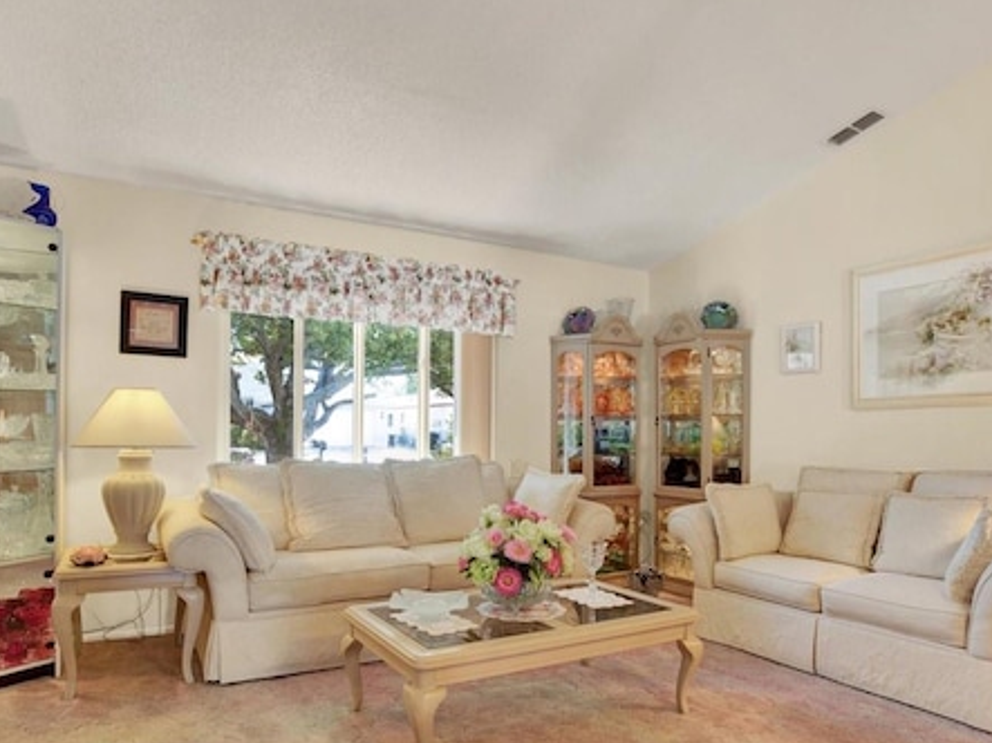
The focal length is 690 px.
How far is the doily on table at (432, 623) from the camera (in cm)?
253.3
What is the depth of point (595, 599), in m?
2.927
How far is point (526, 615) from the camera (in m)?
2.632
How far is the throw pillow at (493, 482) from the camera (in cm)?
440.6
